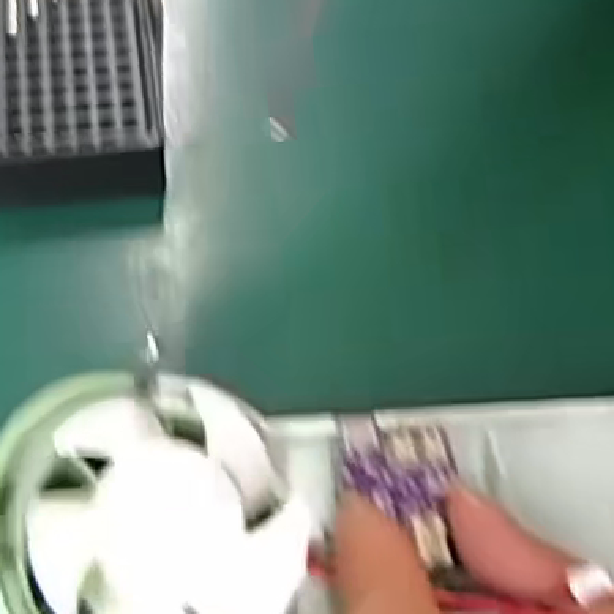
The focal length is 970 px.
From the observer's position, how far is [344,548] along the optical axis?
191 mm

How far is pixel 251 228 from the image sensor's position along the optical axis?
11.98 inches

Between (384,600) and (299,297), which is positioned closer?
(384,600)

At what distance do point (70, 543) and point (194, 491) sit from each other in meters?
0.024

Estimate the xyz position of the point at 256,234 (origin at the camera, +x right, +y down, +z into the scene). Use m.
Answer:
(-0.016, -0.023, 0.304)

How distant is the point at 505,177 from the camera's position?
315 mm

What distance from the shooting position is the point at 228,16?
0.972 ft

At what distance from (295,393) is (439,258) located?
0.207ft

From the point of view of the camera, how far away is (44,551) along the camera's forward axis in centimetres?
16.6

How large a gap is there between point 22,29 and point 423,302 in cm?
14.7

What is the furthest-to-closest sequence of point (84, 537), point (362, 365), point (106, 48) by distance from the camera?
point (362, 365) > point (106, 48) > point (84, 537)

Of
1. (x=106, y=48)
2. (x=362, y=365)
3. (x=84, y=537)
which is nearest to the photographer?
(x=84, y=537)

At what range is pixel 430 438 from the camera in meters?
0.212

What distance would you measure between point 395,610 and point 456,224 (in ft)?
0.545

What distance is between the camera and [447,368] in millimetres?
308

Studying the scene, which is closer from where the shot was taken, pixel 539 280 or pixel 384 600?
pixel 384 600

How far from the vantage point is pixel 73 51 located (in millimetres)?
256

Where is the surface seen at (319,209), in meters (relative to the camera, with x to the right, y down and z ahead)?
(0.004, -0.031, 0.309)

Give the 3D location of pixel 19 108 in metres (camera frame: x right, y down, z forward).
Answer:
(-0.076, -0.052, 0.246)

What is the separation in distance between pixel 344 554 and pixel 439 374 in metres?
0.125

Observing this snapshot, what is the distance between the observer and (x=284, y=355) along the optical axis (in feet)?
0.993

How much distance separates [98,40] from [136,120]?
0.099 feet
